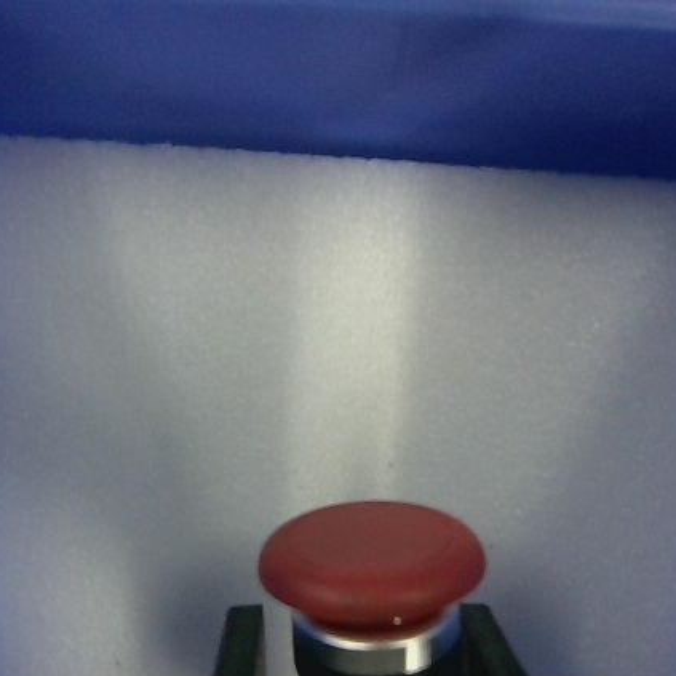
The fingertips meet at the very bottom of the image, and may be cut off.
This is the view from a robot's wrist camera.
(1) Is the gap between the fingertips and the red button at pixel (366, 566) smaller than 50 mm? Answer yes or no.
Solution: Yes
